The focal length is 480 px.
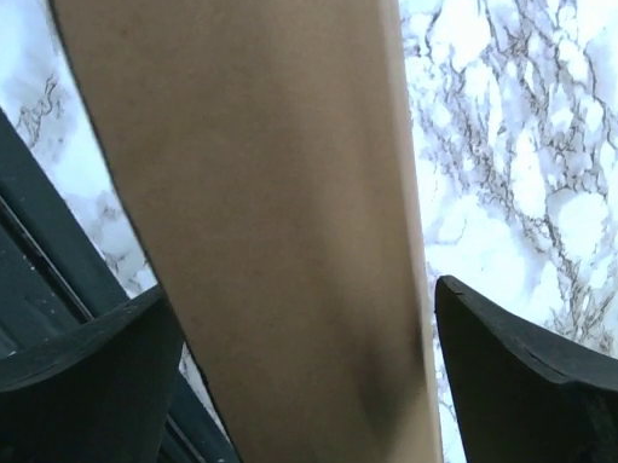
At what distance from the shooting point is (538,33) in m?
0.287

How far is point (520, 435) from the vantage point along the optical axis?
0.083 metres

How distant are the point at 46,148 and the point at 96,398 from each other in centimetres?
21.9

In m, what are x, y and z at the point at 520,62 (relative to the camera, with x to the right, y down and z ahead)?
(0.135, -0.108, 0.294)

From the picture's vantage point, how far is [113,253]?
12.01 inches

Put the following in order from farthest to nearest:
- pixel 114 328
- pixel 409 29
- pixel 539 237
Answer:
pixel 539 237
pixel 409 29
pixel 114 328

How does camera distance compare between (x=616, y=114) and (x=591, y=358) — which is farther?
(x=616, y=114)

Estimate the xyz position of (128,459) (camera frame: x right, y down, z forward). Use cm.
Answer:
(-3.9, 5.0, 10.6)

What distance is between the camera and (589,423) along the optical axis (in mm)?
60

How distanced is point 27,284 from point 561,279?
402mm

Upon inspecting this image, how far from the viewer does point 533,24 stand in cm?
28.4

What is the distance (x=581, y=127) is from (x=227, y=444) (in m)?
0.376

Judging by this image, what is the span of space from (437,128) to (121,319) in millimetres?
250

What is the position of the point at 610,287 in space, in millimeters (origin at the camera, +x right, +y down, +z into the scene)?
(269, 50, 410)

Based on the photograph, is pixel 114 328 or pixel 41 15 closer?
pixel 114 328

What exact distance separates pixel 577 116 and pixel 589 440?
0.320 m

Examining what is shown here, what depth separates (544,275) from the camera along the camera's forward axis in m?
0.387

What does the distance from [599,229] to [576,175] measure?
0.202 feet

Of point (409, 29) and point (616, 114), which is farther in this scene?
point (616, 114)

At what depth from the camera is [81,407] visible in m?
0.087

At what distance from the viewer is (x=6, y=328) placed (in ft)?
1.030

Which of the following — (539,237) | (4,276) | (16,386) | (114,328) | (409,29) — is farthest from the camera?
(539,237)

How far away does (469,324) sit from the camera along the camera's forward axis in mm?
111
